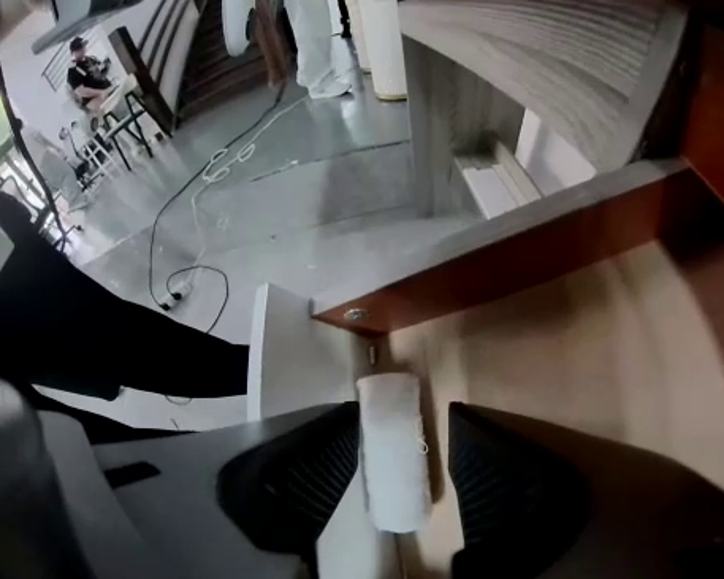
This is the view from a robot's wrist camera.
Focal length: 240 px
> Work out how far the point at (350, 95) is from the camera's viewpoint. Don't use digits.
Nine hundred ninety-four millimetres.
> Please tell me whether the point at (287, 199) or the point at (439, 306) is farther from the camera.
The point at (287, 199).
> Give me the range from the camera to the point at (487, 246). Don't use digits.
Ninety millimetres.
> Guess how far the point at (206, 121) is from the lens. Don't use digits.
One thousand four hundred forty-three millimetres.
> Compare the depth of the point at (194, 184) and the point at (472, 80); which is closer to the camera?
The point at (472, 80).
> What's the 3D distance the point at (487, 246) to the point at (194, 184)? Don't use digits.
One thousand one hundred seventy-eight millimetres.
